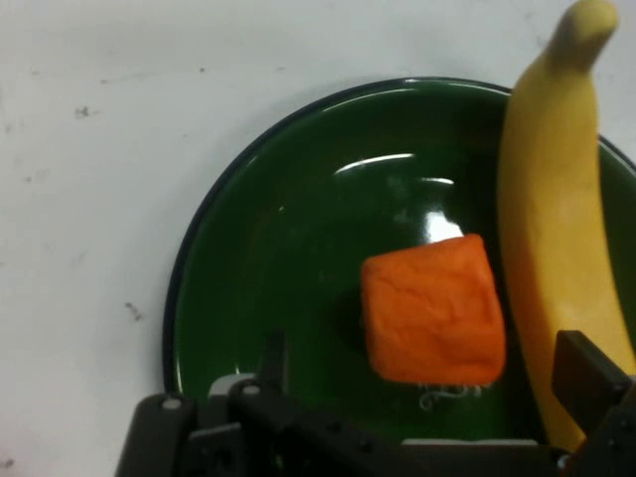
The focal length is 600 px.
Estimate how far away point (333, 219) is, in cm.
27.8
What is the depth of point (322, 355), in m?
0.264
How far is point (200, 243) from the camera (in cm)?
25.2
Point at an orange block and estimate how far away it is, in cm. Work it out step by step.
Pixel: (433, 308)
Edges: (426, 246), (440, 383)
Span in pixels = sqrt((440 - 426)^2 + (383 - 246)^2) = 138 px
Actual span: about 5.1 cm
Depth = focal length * actual span / span in pixels = 600 * 5.1 / 138 = 22.2 cm
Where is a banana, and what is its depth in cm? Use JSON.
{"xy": [556, 248], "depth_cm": 23.7}
